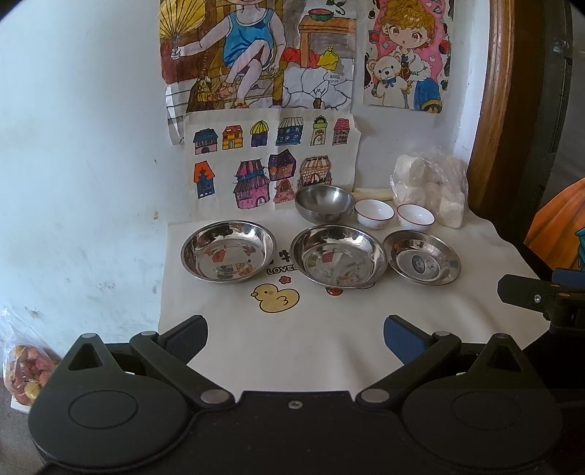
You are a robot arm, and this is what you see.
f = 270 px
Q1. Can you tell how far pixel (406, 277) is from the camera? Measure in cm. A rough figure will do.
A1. about 42 centimetres

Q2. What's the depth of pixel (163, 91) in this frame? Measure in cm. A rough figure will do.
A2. about 39 centimetres

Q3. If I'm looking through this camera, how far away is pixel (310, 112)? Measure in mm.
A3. about 500 millimetres

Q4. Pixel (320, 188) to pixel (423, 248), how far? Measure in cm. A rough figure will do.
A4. about 26 centimetres

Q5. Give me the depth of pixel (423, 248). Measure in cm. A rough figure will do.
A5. about 51 centimetres

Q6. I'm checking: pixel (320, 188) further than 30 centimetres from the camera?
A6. yes

